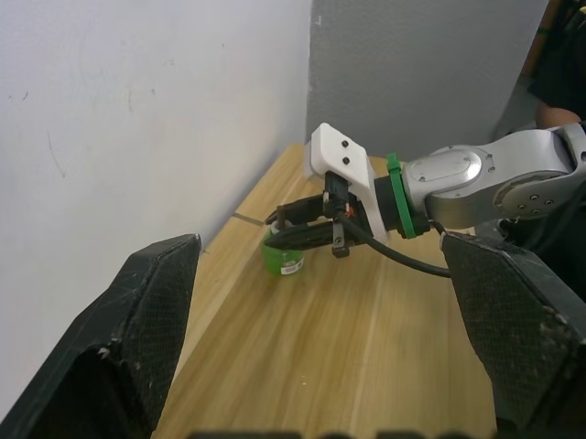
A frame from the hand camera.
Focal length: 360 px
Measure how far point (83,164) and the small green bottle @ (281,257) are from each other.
19.4 centimeters.
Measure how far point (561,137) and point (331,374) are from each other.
24.8 centimeters.
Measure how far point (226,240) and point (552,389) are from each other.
38.1 centimeters.
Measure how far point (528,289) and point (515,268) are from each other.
0.6 centimeters.
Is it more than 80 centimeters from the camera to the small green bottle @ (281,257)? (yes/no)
No.
